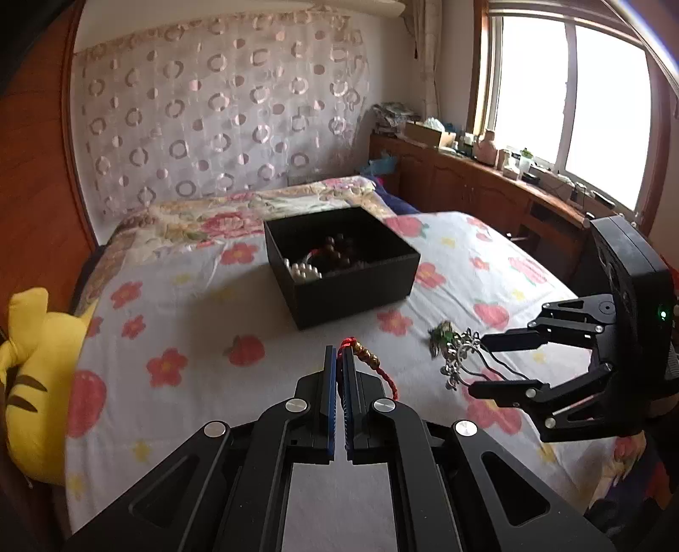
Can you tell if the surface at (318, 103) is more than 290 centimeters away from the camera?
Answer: No.
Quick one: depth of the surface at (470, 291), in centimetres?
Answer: 30.0 centimeters.
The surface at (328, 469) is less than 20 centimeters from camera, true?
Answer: Yes.
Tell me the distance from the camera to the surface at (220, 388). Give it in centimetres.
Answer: 18.7 centimeters.
